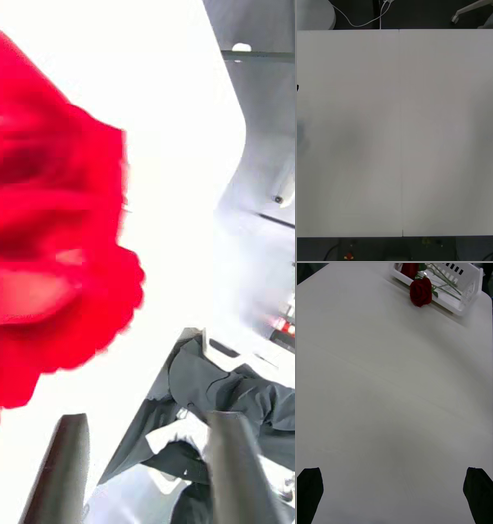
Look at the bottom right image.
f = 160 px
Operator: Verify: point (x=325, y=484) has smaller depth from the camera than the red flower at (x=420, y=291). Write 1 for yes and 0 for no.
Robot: 1
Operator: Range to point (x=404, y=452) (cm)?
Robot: It's roughly 36.6 centimetres from the lens.
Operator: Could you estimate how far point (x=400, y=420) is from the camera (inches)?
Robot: I'd estimate 15.6 inches.
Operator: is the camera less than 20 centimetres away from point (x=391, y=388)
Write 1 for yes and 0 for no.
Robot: 0
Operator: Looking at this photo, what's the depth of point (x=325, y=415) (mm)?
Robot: 343 millimetres.
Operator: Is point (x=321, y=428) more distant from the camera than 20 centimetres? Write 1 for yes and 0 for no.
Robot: 1
